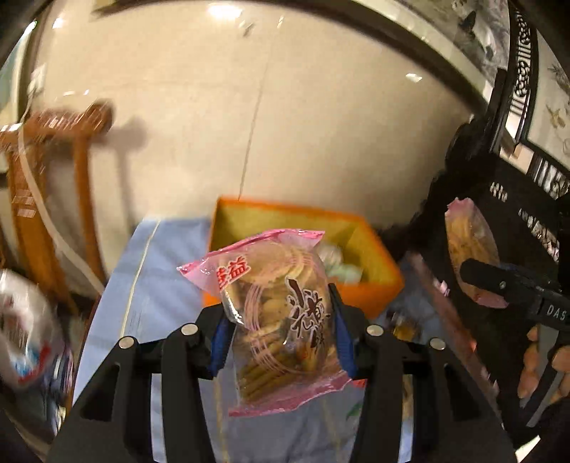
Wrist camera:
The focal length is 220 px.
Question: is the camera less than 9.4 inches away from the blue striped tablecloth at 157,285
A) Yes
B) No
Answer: B

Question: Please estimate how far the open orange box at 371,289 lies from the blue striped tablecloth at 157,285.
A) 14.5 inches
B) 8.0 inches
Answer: A

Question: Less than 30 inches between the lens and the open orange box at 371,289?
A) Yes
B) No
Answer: A

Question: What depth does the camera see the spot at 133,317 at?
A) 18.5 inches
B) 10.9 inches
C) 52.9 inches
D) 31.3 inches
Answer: B

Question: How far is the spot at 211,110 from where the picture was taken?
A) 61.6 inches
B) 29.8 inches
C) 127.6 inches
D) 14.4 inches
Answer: D

